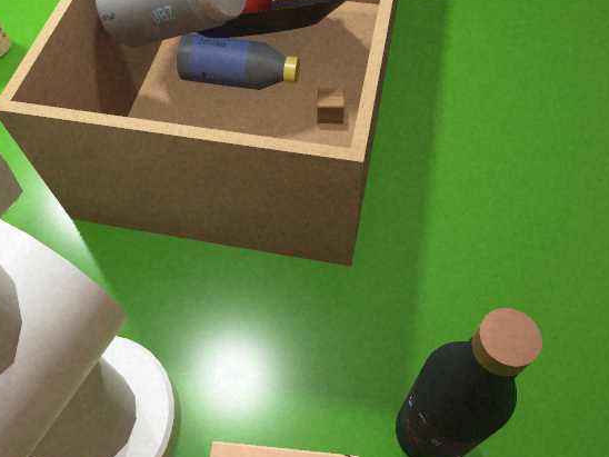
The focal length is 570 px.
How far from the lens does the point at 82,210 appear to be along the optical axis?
574 millimetres

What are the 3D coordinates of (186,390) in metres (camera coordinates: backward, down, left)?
(-0.503, 0.144, 0.105)

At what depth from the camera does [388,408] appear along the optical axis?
492 millimetres

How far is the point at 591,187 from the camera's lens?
23.73 inches

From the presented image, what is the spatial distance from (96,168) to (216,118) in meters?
0.196

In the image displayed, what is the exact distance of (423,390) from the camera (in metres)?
0.360

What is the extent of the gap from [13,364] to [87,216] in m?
0.325

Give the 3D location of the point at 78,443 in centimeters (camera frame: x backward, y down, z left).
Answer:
(-38.0, 14.4, 15.2)

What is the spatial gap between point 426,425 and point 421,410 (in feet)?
0.044

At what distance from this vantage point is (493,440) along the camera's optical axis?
1.566 ft

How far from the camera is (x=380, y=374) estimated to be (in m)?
0.507

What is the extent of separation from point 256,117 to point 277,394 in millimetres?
319

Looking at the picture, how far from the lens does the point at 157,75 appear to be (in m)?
0.697

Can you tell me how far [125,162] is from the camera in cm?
48.0

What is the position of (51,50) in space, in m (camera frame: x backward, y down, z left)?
(-0.498, -0.158, 0.224)

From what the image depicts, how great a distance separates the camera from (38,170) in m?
0.521
